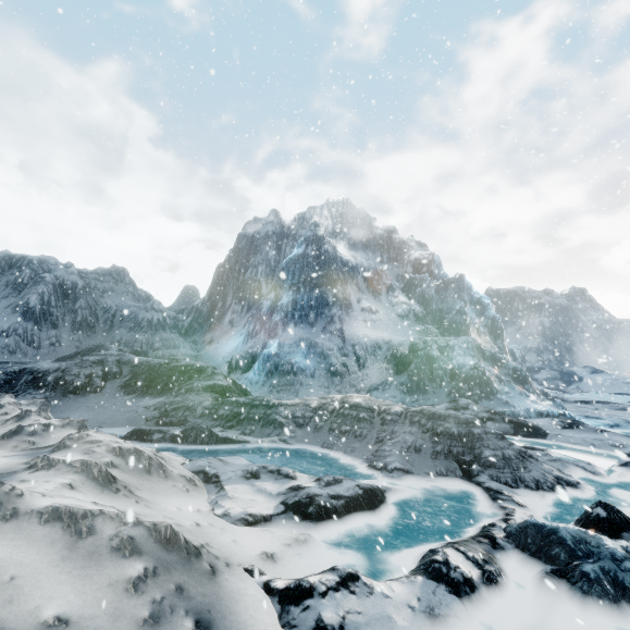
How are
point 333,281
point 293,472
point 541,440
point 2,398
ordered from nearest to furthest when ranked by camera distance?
point 293,472 → point 2,398 → point 541,440 → point 333,281

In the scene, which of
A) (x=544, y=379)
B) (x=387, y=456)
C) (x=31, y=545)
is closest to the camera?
(x=31, y=545)

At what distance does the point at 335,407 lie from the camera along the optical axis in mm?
14735

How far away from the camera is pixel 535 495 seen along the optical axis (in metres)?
8.79

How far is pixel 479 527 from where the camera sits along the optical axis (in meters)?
6.92

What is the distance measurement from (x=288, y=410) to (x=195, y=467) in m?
6.17

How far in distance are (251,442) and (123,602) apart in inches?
355

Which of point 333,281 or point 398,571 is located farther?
point 333,281

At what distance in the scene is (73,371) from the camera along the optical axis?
58.4ft

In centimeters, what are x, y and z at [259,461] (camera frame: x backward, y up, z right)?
(-1126, -468, -178)

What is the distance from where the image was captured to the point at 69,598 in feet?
11.0

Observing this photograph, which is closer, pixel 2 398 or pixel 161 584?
pixel 161 584

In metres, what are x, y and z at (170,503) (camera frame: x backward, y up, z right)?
(-6.38, -3.40, -2.62)

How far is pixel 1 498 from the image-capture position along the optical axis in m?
4.18

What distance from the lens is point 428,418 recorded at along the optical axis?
12371 millimetres

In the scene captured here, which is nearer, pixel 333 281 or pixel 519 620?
pixel 519 620

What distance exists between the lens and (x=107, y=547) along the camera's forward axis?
13.1 ft

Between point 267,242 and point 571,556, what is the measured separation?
48743 mm

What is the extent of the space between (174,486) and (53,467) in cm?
229

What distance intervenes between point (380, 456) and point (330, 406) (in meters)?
4.39

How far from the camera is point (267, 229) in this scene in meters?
51.9

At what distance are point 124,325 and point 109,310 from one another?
9.96 feet

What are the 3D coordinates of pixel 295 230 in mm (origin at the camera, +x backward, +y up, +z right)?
(-53925, 13334, -3061)
